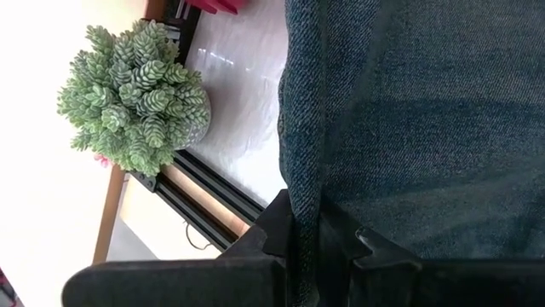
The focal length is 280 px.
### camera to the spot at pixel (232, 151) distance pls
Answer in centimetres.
approximately 35.1 cm

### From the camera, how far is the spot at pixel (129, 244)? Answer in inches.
approximately 18.4 in

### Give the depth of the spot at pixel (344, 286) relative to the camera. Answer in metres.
approximately 0.061 m

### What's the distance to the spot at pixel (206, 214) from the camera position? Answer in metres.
approximately 0.361 m

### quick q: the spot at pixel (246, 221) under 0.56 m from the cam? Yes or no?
yes

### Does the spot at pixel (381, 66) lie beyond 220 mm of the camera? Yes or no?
no

